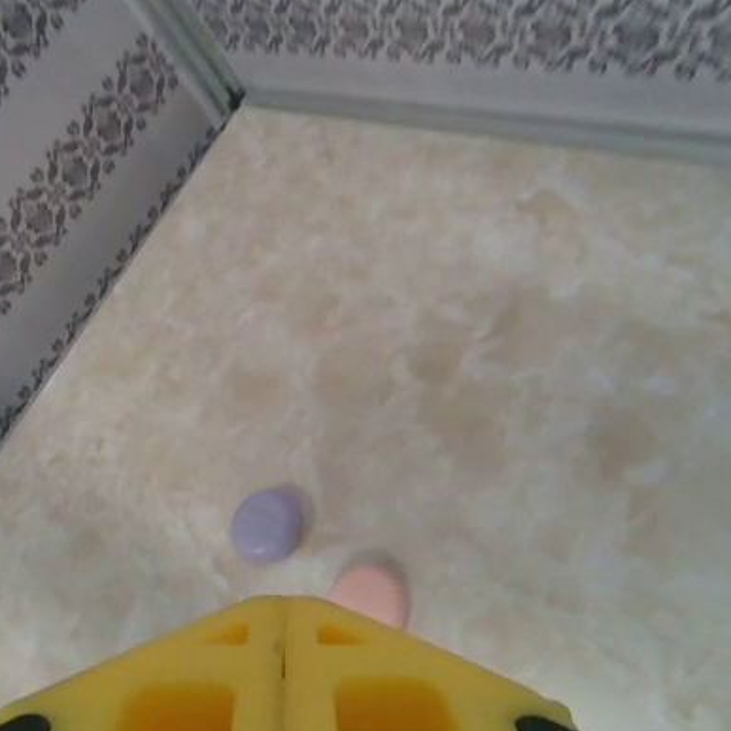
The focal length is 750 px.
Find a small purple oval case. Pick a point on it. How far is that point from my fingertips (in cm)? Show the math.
Where the fingertips would meet: at (286, 634), depth ~ 9.3 cm
Small purple oval case: at (267, 524), depth ~ 49.9 cm
Forward = object depth - fingertip depth = 49.9 - 9.3 = 40.6 cm
Right of the fingertips ~ -1.0 cm
Down from the fingertips ~ 7.9 cm
Total distance = sqrt(forward**2 + right**2 + down**2) = sqrt(40.6**2 + (-1.0)**2 + 7.9**2) = 41.4 cm
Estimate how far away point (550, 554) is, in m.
0.424
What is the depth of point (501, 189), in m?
0.571
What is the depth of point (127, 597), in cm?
54.3
